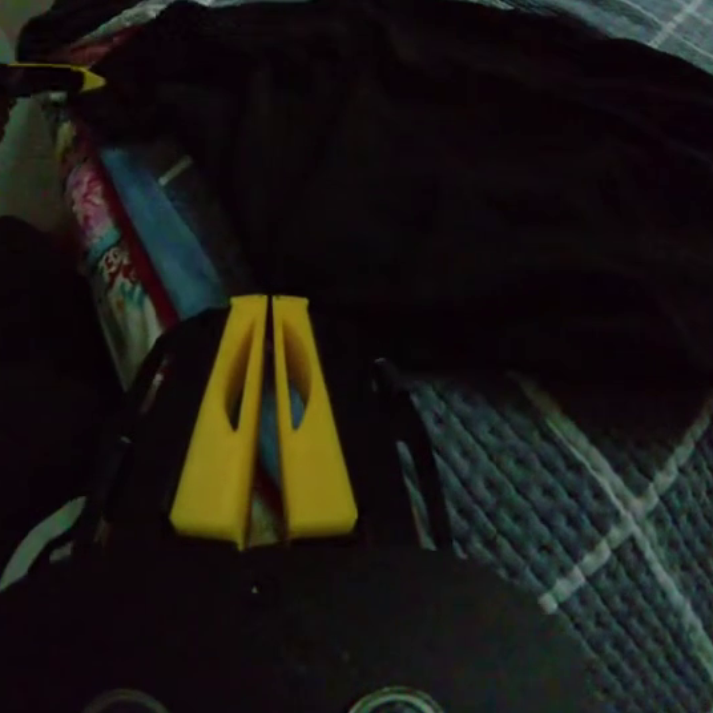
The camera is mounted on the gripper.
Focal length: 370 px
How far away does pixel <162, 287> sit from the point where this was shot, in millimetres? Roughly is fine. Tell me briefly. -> Pixel <162, 287> appears at a camera distance of 272 mm.
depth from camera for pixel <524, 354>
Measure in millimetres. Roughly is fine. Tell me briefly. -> The camera is separated from pixel <524, 354> by 210 mm.
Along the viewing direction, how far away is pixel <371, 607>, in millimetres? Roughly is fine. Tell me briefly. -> Seen from the camera, pixel <371, 607> lies at a depth of 49 mm.
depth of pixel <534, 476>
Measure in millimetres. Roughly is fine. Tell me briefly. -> From where the picture was taken, pixel <534, 476> is about 196 mm away.
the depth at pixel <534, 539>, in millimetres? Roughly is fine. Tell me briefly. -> Pixel <534, 539> has a depth from the camera of 184 mm.
